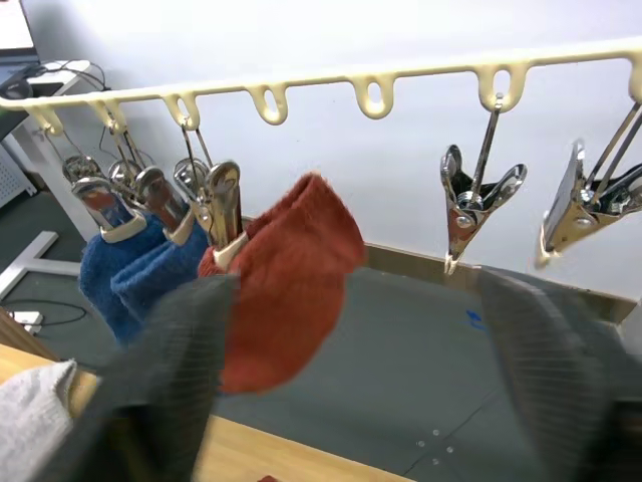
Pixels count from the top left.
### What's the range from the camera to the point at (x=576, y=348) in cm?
6.8

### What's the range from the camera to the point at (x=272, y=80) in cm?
18.9

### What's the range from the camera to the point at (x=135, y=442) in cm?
6.6

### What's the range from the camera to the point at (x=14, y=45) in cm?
95.3

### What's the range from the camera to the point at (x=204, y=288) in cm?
9.3

